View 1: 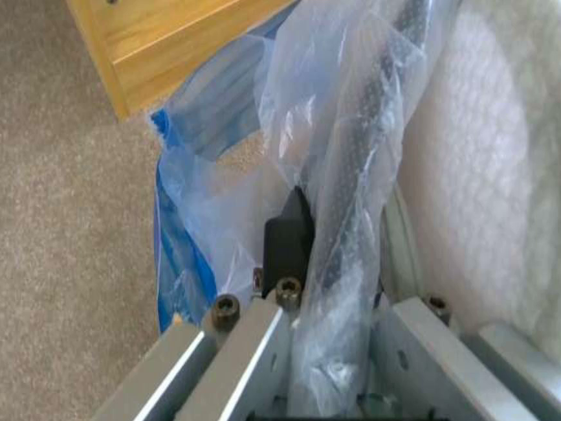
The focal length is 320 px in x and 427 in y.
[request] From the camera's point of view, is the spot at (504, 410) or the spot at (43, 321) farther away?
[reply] The spot at (43, 321).
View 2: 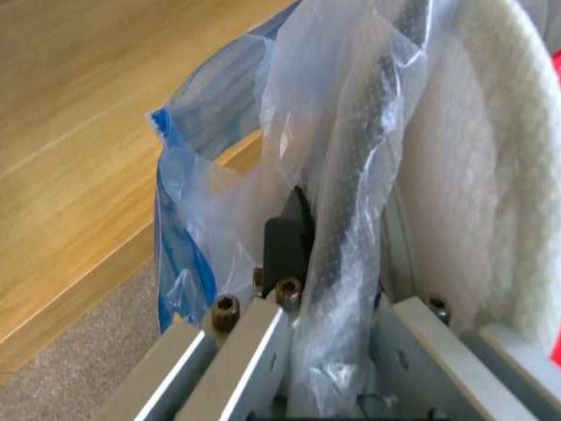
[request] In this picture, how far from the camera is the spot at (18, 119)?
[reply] 35.1 cm.
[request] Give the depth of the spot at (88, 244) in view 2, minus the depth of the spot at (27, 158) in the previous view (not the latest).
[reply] -9.0 cm.
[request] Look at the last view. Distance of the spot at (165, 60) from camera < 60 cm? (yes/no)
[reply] Yes.
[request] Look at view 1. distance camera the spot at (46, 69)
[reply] 45.3 cm.
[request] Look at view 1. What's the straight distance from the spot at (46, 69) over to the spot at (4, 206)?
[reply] 16.1 cm.
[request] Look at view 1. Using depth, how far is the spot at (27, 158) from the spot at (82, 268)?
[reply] 14.1 cm.
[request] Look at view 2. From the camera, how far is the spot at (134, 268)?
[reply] 40.0 cm.
